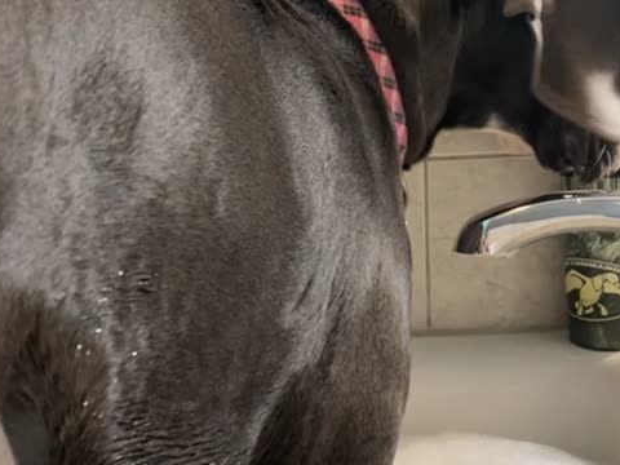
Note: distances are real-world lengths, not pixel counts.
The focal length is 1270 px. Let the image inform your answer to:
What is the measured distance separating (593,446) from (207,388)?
81 centimetres

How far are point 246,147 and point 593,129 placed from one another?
52cm

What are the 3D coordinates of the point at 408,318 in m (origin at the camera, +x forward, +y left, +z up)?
(0.77, -0.06, -0.05)

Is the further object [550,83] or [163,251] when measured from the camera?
[550,83]

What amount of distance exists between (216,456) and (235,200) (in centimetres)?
13

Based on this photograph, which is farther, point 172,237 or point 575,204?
point 575,204

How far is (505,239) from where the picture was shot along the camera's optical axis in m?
0.78

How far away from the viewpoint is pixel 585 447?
133cm

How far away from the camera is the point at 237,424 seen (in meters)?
0.64

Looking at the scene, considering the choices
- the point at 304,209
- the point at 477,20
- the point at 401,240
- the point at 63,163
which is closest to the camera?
the point at 63,163

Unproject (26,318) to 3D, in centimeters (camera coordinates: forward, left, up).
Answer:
(54, 12, -4)

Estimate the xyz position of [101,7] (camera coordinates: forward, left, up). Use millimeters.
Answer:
(555, 92, 99)

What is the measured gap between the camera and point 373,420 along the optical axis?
73cm

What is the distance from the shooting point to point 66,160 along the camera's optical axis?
0.54 metres

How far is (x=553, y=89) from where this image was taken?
1.03 metres

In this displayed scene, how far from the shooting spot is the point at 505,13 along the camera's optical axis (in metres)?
1.01

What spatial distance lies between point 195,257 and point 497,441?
76 cm

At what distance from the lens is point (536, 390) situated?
1308 mm

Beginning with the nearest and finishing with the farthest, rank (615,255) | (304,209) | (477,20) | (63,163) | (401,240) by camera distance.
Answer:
(63,163)
(304,209)
(401,240)
(477,20)
(615,255)

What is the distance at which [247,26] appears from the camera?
658mm

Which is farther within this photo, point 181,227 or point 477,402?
point 477,402

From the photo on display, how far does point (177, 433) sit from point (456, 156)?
0.82 metres

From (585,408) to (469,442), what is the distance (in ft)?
0.46
